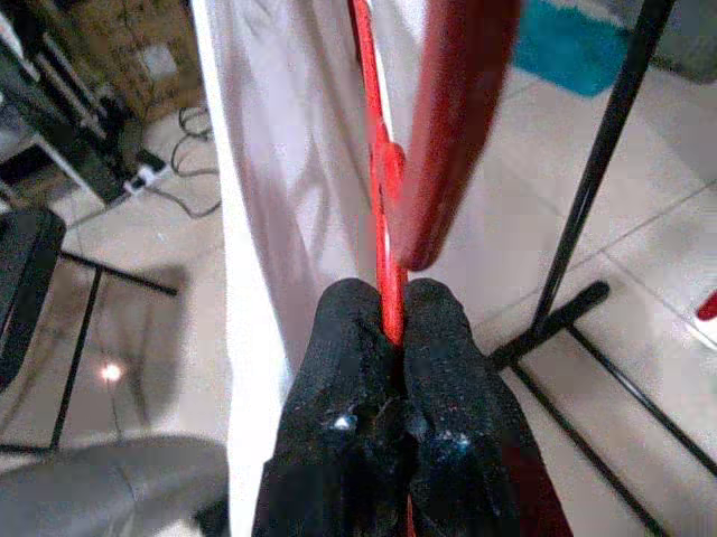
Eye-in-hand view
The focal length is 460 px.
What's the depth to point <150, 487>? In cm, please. 42.8 centimetres
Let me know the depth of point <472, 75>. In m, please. 0.056 metres
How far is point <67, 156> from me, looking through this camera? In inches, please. 49.8 inches
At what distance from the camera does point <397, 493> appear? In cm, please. 6.2 centimetres
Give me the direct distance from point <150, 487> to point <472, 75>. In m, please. 0.490 metres
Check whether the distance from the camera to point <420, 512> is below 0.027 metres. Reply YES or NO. NO
